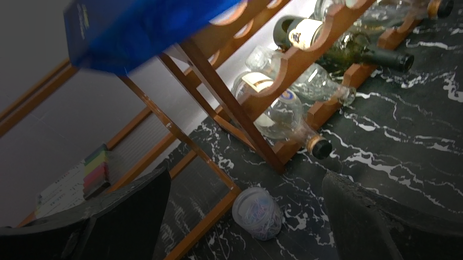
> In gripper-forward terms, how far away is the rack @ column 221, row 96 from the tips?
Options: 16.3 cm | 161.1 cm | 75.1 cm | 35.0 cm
16.3 cm
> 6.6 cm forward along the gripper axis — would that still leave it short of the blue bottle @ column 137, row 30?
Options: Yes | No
Yes
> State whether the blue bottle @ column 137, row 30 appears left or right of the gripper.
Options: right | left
left
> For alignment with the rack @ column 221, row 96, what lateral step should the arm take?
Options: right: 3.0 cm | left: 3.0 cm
left: 3.0 cm
